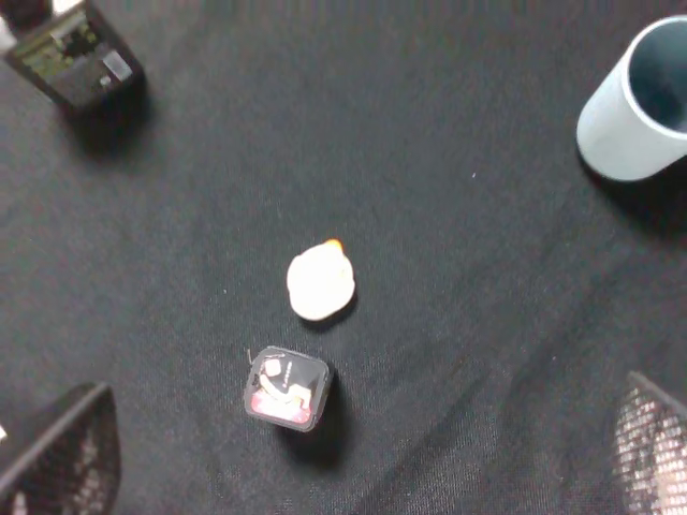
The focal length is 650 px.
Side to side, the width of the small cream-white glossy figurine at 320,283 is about 4.7 cm.
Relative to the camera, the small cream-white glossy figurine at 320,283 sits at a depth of 44.0 cm.
